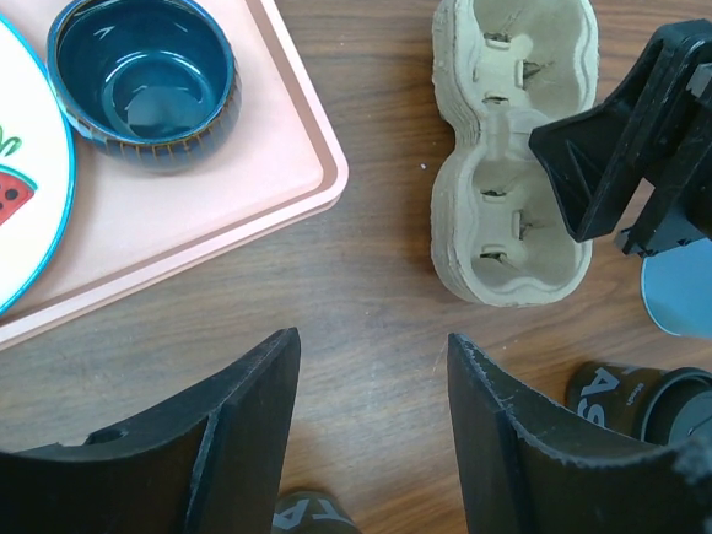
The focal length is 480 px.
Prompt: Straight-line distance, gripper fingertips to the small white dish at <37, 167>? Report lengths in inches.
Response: 8.6 inches

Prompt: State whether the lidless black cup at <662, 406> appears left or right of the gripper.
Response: right

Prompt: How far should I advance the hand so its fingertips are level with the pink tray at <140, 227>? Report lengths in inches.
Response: 4.7 inches

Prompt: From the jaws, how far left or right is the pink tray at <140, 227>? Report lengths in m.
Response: left 0.141 meters

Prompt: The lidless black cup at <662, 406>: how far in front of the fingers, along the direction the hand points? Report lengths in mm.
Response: 56 millimeters

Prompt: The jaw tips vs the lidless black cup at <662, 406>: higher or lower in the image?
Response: higher

